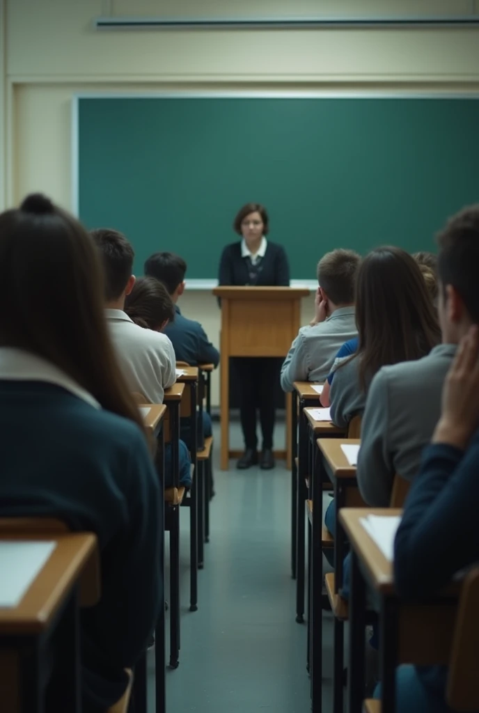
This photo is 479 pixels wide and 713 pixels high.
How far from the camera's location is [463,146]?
6281 mm

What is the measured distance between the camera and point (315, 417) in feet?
7.80

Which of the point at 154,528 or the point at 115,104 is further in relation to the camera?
the point at 115,104

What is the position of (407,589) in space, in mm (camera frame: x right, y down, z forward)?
(219, 304, 1017)

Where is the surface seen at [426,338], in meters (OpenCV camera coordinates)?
(0.49, -0.05, 2.04)

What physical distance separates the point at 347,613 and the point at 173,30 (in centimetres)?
549

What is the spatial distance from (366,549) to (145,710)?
72 centimetres

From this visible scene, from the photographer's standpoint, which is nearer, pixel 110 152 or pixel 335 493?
pixel 335 493

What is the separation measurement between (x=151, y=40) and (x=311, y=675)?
210 inches

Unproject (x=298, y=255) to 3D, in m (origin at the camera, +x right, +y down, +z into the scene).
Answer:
(0.49, -0.83, 6.43)

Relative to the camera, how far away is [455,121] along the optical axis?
626 centimetres

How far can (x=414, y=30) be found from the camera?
6.17 metres

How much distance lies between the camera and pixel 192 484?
2.97m

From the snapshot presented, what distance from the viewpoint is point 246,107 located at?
6270 mm

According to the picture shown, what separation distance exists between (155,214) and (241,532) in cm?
337

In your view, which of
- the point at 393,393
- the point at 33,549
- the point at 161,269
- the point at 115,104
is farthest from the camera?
the point at 115,104

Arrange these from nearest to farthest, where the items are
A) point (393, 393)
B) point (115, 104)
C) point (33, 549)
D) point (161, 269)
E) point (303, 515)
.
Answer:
point (33, 549), point (393, 393), point (303, 515), point (161, 269), point (115, 104)

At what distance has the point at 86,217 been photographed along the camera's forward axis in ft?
21.1

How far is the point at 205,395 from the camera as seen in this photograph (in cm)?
455

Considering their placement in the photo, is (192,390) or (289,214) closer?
(192,390)

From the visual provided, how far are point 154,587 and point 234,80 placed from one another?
564cm

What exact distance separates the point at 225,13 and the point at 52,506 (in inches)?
231

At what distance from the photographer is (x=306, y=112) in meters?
6.27
